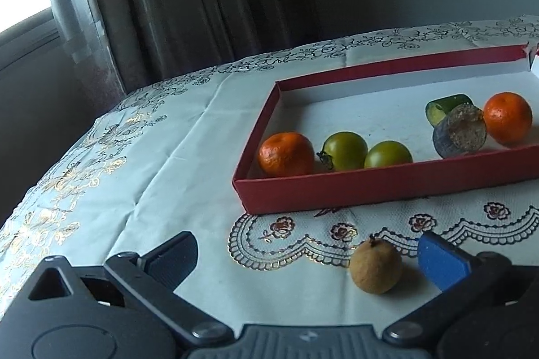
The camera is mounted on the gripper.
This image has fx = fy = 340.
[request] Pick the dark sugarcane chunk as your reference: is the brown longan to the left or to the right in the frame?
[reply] left
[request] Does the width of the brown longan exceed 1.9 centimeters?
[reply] yes
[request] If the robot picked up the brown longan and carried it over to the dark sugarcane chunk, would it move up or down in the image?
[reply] up
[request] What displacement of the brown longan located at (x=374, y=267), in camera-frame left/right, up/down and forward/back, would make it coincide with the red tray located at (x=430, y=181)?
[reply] right by 4.7 centimeters, up by 4.0 centimeters, forward by 5.0 centimeters
